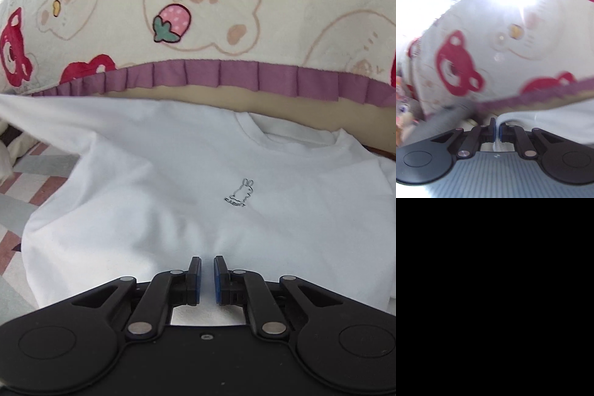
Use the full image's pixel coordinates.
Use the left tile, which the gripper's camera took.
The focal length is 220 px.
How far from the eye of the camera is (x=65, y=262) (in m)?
0.162

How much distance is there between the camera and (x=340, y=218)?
199mm

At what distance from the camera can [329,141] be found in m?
0.295

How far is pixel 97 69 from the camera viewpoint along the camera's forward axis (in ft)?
1.234

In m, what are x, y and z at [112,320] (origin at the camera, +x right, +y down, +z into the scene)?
(-0.027, 0.038, 0.060)

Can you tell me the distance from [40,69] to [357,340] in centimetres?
68.5

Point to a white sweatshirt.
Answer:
(210, 189)

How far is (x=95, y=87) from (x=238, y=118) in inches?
12.38

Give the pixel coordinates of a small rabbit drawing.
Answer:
[240, 195]

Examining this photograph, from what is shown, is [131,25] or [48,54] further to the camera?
[48,54]

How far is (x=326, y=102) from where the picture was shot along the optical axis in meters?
0.283

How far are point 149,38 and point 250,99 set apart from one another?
198 mm

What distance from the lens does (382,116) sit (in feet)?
0.830

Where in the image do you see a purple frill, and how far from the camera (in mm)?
(240, 76), 304 mm

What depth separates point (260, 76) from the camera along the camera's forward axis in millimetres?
289

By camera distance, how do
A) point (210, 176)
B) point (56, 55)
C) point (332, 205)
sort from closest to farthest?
point (332, 205) < point (210, 176) < point (56, 55)

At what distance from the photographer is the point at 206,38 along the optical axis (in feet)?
0.925

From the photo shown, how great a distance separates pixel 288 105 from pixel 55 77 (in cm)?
52.1

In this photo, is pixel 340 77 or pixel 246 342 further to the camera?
pixel 340 77

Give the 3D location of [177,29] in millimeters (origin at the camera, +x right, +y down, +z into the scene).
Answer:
(-33, -263, 283)
